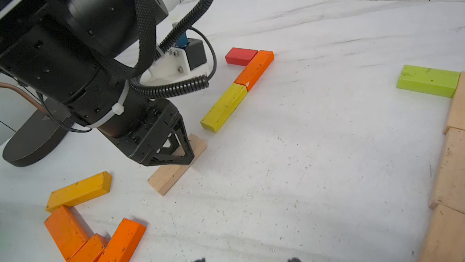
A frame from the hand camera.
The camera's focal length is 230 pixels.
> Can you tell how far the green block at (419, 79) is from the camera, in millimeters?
295
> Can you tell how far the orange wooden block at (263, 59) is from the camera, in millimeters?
410
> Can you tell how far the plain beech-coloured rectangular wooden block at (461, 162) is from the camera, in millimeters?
222
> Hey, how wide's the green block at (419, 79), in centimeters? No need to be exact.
3
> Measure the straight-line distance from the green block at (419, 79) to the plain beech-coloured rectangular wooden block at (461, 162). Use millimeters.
118
